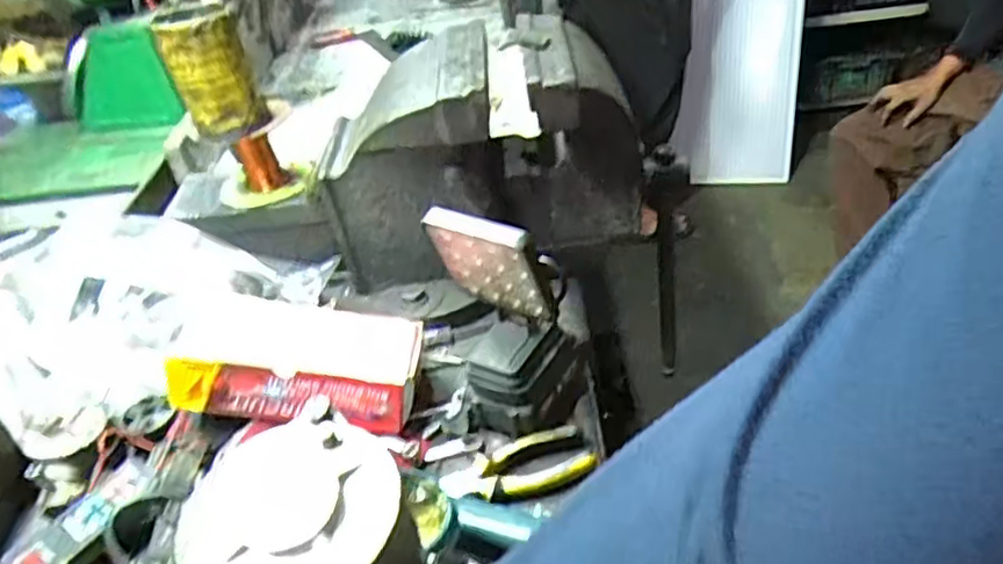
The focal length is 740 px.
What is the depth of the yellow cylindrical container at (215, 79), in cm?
73.1
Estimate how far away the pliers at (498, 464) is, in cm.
65.7
